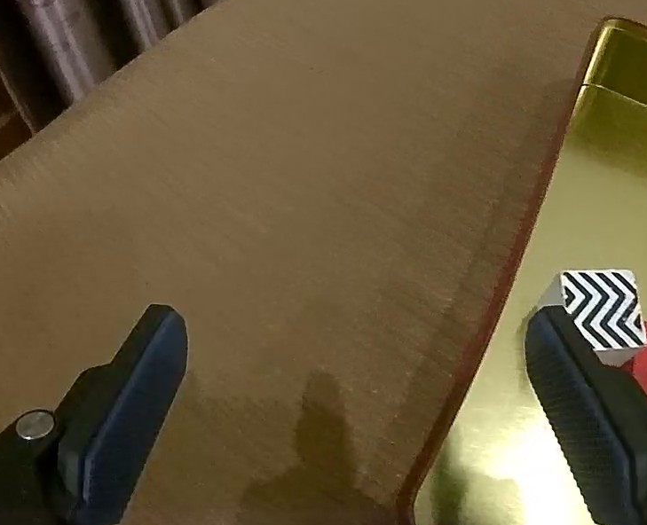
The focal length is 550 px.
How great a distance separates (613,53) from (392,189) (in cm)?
13.3

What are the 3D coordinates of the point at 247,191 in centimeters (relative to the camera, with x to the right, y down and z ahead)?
(-3.6, -3.3, 25.1)

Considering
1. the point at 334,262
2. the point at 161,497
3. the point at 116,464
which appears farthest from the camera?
the point at 334,262

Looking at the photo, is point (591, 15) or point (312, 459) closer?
point (312, 459)

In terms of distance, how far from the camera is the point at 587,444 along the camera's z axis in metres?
0.082

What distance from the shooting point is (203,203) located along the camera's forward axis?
250 millimetres

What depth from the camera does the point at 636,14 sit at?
287 millimetres

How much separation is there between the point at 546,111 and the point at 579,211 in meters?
0.063

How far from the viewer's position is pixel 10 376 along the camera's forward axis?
21.5 centimetres

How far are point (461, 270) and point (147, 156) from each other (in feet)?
0.538

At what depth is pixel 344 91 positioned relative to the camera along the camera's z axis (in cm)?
27.6

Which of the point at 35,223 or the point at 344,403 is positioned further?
the point at 35,223

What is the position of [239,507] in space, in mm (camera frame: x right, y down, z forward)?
(-31, 91, 186)

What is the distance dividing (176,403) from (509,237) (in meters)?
0.154

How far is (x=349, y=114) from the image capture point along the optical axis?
26.8 cm

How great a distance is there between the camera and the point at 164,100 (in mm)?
285

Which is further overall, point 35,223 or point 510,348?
point 35,223

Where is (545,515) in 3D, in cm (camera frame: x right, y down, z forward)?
(7.7, 9.4, 17.1)

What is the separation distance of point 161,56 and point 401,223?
7.25 inches

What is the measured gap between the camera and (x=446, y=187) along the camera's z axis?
0.790 feet

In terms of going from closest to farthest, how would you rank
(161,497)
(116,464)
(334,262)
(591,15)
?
(116,464), (161,497), (334,262), (591,15)

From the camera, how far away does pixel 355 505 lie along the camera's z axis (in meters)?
0.183

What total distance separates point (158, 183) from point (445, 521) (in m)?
0.197
